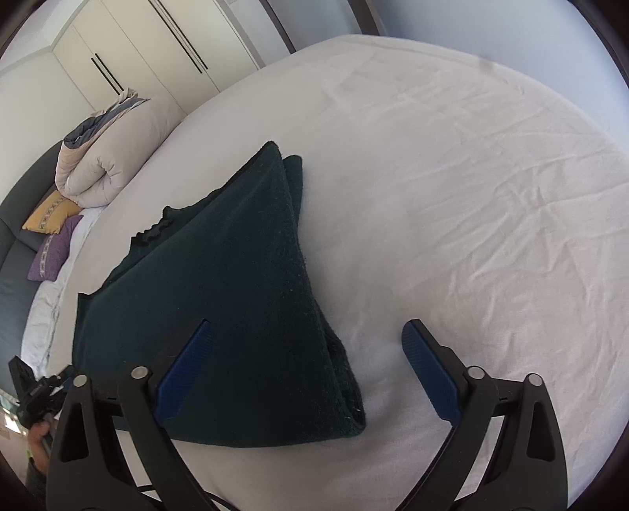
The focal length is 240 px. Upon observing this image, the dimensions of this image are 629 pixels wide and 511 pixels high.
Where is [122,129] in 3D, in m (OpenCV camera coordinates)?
(-0.899, -0.625, 0.771)

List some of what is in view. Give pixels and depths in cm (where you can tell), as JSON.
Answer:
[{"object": "garment", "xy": [220, 283]}, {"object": "white bed", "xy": [452, 197], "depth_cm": 14.6}, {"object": "rolled beige duvet", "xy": [114, 153], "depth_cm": 72.8}, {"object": "yellow cushion", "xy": [51, 212]}, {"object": "purple cushion", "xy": [55, 248]}]

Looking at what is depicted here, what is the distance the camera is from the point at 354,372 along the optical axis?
11.3cm

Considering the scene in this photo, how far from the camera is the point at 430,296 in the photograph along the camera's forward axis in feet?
0.39

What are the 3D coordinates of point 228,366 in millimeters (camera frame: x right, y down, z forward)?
(-50, 63, 131)

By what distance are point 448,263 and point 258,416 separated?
5.37 inches

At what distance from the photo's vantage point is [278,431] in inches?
4.10

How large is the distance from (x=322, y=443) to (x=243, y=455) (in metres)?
0.05

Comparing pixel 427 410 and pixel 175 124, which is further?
pixel 175 124

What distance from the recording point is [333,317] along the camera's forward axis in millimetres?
136

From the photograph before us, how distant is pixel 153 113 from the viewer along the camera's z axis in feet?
3.06

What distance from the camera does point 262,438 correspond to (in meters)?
0.10

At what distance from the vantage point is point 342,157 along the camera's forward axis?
21.8 cm

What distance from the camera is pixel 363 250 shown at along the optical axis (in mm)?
151

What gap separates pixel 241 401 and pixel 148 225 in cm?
36.3

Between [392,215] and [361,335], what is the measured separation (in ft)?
0.27

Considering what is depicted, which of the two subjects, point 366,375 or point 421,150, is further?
point 421,150

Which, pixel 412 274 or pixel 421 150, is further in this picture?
pixel 421 150
